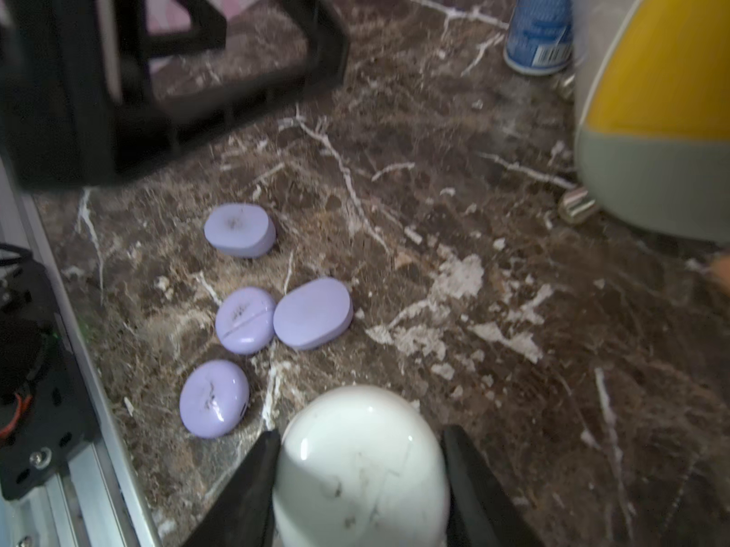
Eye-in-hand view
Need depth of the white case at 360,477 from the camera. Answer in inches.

approx. 3.3 inches

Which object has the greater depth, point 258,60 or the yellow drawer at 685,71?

point 258,60

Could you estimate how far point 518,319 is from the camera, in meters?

approx. 0.226 meters

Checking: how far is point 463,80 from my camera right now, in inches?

approx. 12.7 inches

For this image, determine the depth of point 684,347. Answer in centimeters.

approx. 20.7 centimeters

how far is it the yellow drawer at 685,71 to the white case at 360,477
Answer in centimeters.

approx. 19.4 centimeters

